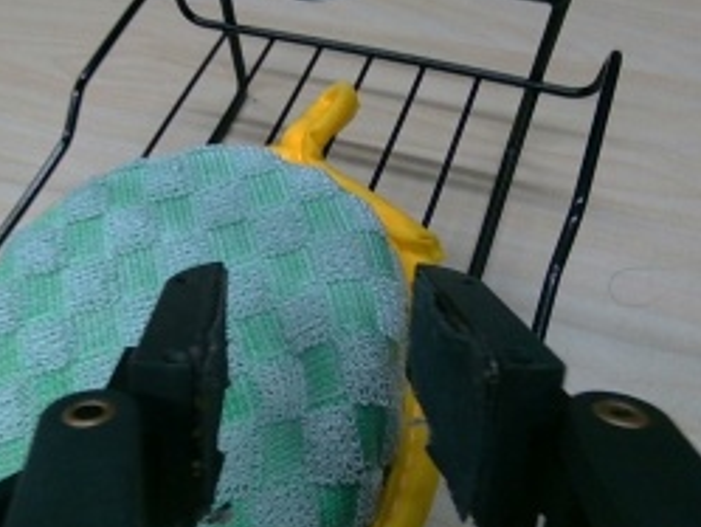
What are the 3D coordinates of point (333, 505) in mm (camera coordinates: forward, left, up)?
(110, 3, -43)

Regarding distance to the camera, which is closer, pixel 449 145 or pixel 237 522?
pixel 237 522

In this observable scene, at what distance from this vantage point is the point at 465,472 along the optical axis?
0.079 meters

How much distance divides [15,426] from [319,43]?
159mm

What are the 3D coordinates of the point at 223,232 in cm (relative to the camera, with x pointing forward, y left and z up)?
(13.6, 2.9, 0.7)

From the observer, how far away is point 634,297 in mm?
198

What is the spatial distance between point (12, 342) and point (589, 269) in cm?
16.8

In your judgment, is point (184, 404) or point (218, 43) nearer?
point (184, 404)

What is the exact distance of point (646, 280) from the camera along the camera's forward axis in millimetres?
201

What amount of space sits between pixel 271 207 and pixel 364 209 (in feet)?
0.069

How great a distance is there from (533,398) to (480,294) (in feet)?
0.071

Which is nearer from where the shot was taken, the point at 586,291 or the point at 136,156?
the point at 586,291

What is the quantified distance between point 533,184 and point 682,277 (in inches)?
2.09

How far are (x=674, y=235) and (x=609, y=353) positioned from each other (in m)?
0.048

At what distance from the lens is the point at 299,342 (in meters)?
0.119

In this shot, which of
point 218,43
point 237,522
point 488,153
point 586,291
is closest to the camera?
point 237,522

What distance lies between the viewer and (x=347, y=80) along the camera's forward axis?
0.249m

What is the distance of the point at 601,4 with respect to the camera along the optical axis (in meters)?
0.265

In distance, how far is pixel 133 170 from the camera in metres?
0.146

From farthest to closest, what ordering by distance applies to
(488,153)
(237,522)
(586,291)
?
(488,153)
(586,291)
(237,522)

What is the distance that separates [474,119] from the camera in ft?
0.773

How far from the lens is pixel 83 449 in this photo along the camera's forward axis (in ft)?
0.190

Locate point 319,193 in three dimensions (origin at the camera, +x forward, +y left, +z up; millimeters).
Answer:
(142, 8, 16)
